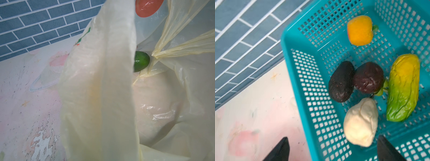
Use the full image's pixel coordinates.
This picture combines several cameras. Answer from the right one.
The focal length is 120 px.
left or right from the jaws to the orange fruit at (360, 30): Right.
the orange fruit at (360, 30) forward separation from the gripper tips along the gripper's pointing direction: 8 in.
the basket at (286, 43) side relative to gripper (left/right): Left.
